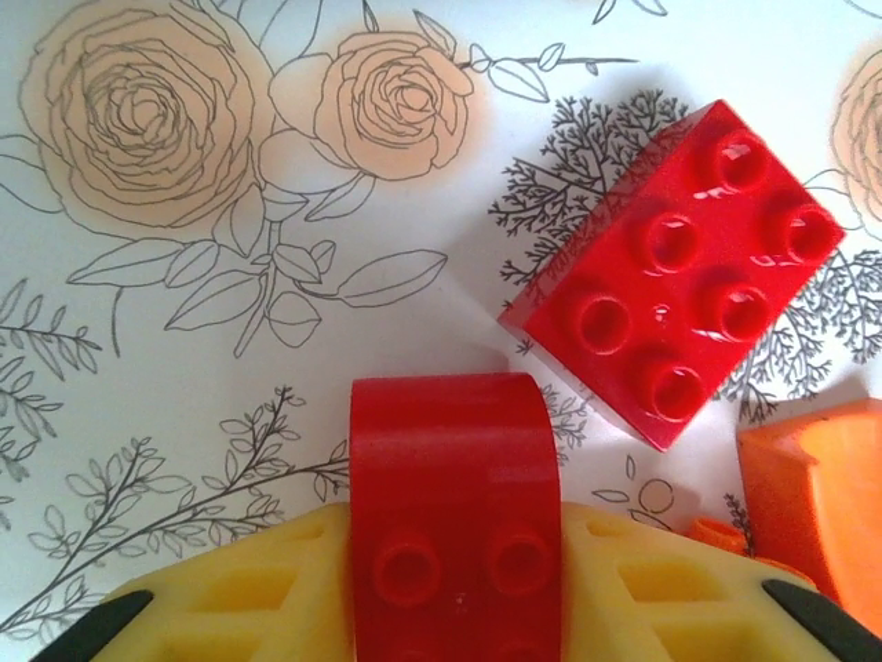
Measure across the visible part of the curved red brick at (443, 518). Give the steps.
Physical size ≈ 3.0 cm
Endpoints: (352, 520), (560, 517)
Size in the image = √((560 - 352)² + (520 - 517)²) = 208 px
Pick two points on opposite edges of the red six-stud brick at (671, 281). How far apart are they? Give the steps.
Physical size ≈ 4.6 cm
Endpoints: (583, 383), (776, 160)
Size in the image = √((776 - 583)² + (383 - 160)²) = 295 px
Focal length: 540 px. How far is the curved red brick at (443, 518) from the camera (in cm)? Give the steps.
Depth = focal length × physical size / size in the image = 540 × 3.0 / 208 = 7.8 cm
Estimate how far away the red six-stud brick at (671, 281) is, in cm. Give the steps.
Depth = focal length × physical size / size in the image = 540 × 4.6 / 295 = 8.4 cm
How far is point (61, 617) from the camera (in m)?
0.095
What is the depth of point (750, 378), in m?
0.108
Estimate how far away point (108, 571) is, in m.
0.095
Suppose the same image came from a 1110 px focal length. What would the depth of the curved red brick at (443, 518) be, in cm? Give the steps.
Depth = focal length × physical size / size in the image = 1110 × 3.0 / 208 = 16.0 cm
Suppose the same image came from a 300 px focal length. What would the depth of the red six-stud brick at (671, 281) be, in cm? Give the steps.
Depth = focal length × physical size / size in the image = 300 × 4.6 / 295 = 4.7 cm
